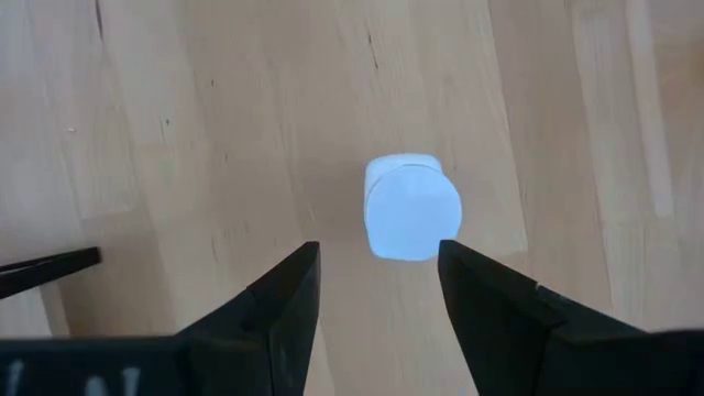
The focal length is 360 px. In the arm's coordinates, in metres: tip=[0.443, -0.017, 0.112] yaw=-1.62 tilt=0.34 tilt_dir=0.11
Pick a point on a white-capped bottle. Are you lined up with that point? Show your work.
White-capped bottle: at (410, 207)
Spot straight below the gripper: (383, 240)
Gap right in the picture ≈ 0.011 m
Gap up in the picture ≈ 0.014 m
Picture right, in the arm's axes = (cos(yaw), sin(yaw)) = (cos(-1.62), sin(-1.62)) = (-0.049, -0.999)
Picture up, in the arm's axes = (-sin(yaw), cos(yaw)) = (0.999, -0.049)
Move = gap right × picture right + gap up × picture up = 0.011 × (-0.049, -0.999) + 0.014 × (0.999, -0.049) = (0.013, -0.012) m
Goal = tip + move = (0.443, -0.017) + (0.013, -0.012) = (0.456, -0.029) m
Distance to move = √(0.013² + (-0.012)²) = 0.018 m
Lined up (within 0.02 m)? 0.018 < 0.02, so yes
